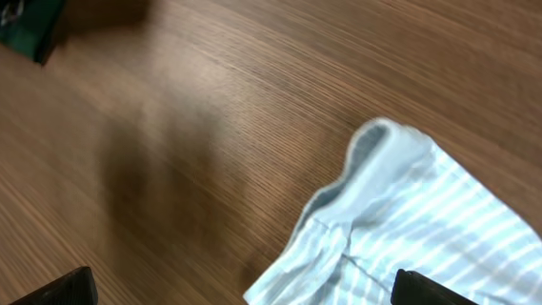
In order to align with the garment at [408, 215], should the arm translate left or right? Right.
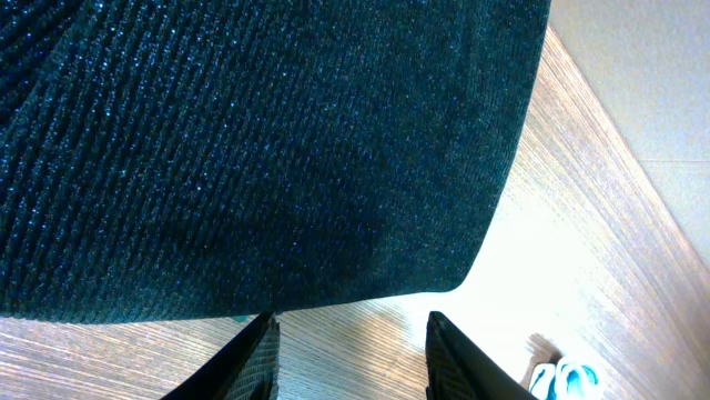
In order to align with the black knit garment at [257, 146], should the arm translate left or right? Left.
